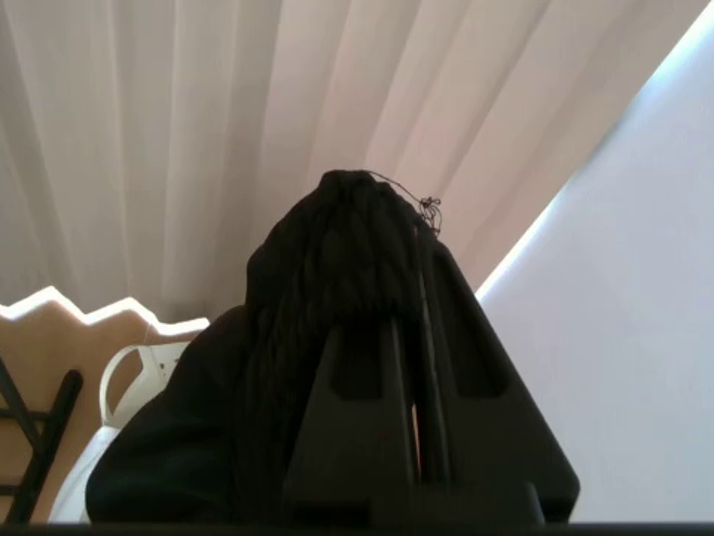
How much distance separates the camera from point (701, 475)?
around 65.8 centimeters
How much distance separates the camera from point (516, 152)?
around 96.7 centimeters
How much distance separates the camera from point (567, 317)?
around 97.0 centimeters
How much distance separates the camera from point (656, 253)?
around 79.0 centimeters
How much distance separates the camera from point (36, 389)?
around 118.3 centimeters
